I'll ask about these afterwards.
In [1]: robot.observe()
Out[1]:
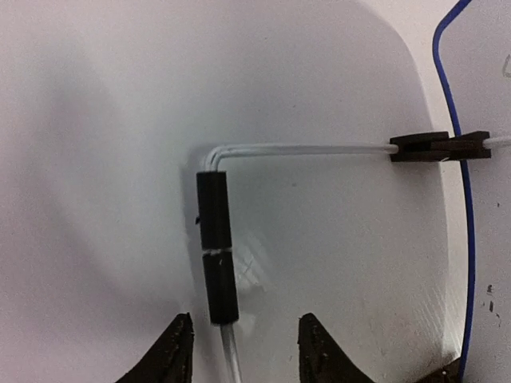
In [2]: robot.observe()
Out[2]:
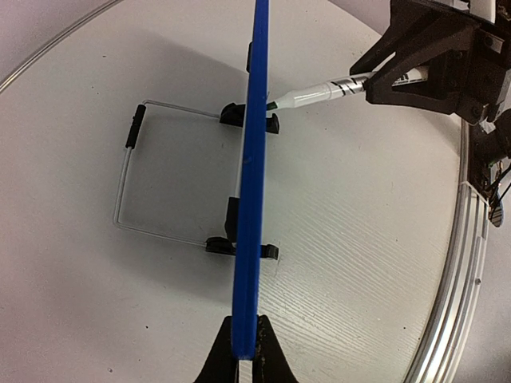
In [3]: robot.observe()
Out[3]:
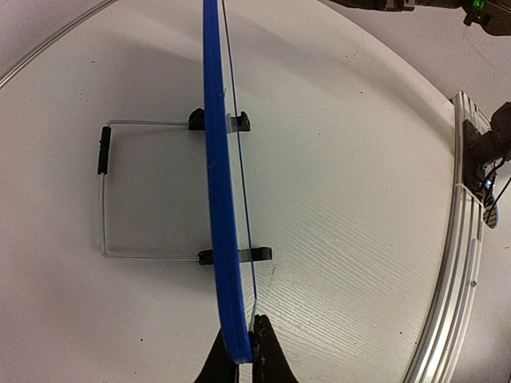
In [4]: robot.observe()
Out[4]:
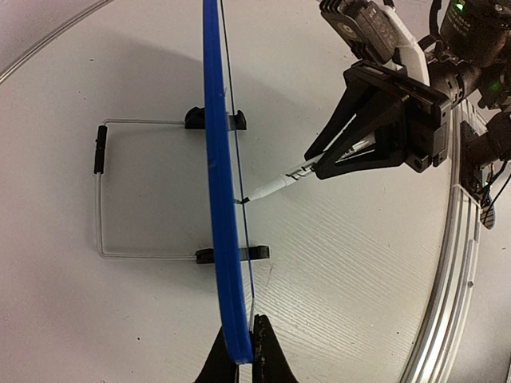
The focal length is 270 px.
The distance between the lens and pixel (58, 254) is 23 cm.
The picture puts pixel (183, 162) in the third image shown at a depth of 30 cm.
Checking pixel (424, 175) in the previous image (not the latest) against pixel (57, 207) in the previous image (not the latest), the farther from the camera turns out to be pixel (424, 175) in the previous image (not the latest).
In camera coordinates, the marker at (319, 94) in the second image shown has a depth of 12 cm.
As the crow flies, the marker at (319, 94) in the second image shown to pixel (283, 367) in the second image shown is 12 cm.
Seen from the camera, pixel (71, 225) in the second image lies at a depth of 25 cm.
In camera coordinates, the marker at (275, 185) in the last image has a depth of 20 cm.
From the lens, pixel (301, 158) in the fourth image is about 34 cm away.
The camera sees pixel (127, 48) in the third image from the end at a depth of 35 cm.
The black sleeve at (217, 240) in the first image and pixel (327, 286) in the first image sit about 6 cm from each other.
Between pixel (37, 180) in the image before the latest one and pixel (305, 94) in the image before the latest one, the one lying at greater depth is pixel (305, 94) in the image before the latest one.
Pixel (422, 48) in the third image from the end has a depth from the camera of 11 cm.
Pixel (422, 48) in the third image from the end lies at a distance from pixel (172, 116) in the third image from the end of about 28 cm.
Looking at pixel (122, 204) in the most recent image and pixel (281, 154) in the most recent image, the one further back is pixel (281, 154) in the most recent image.
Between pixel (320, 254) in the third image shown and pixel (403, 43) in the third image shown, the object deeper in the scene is pixel (403, 43) in the third image shown.
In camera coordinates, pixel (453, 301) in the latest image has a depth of 31 cm.
